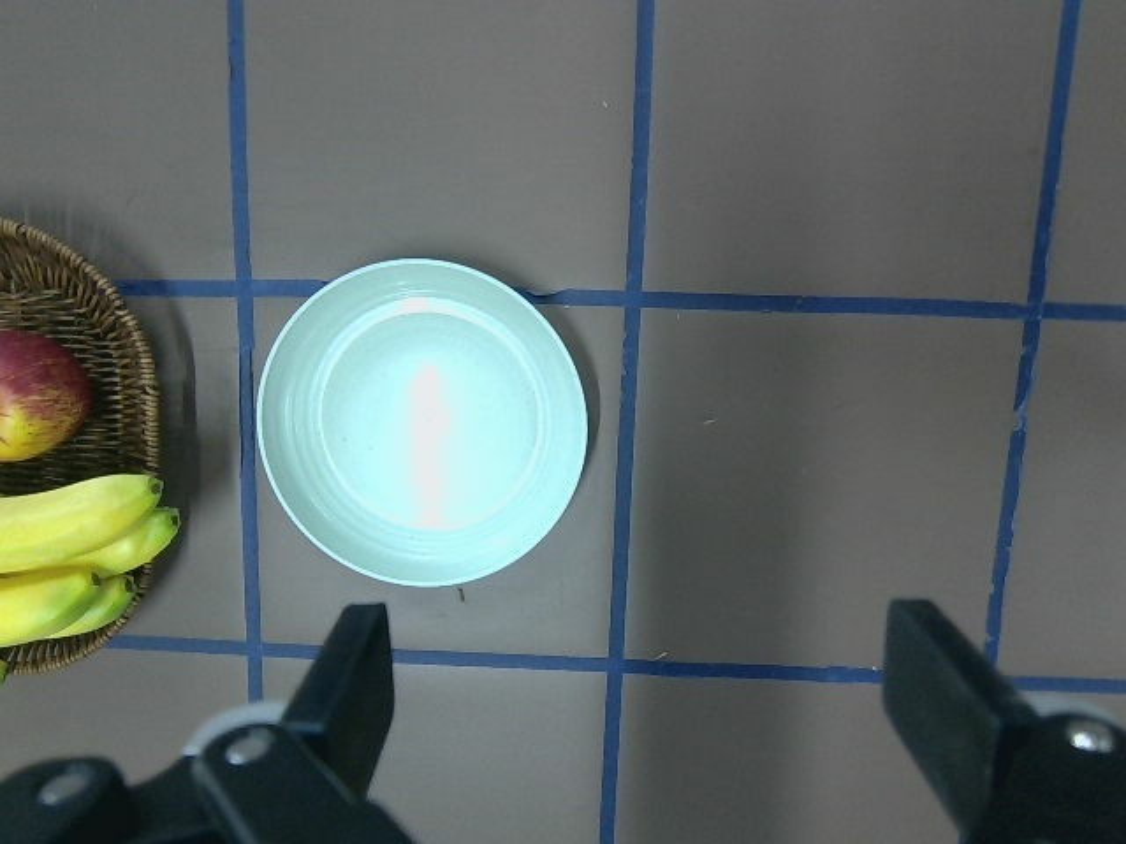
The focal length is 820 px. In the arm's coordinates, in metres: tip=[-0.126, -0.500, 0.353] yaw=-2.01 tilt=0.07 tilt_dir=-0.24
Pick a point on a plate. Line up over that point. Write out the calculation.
Plate: at (424, 408)
Spot straight below the gripper: (617, 403)
Gap right in the image: about -0.119 m
Gap up in the image: about -0.001 m
Image right, in the arm's axes = (cos(yaw), sin(yaw)) = (cos(-2.01), sin(-2.01)) = (-0.425, -0.905)
Image up, in the arm's axes = (-sin(yaw), cos(yaw)) = (0.905, -0.425)
Move = gap right * image right + gap up * image up = -0.119 * (-0.425, -0.905) + (-0.001) * (0.905, -0.425) = (0.050, 0.108) m
Goal = tip + move = (-0.126, -0.500) + (0.050, 0.108) = (-0.076, -0.392) m
Length of the move = sqrt(0.050^2 + 0.108^2) = 0.119 m
Lined up to begin with (within 0.02 m)? 0.119 >= 0.02, so no
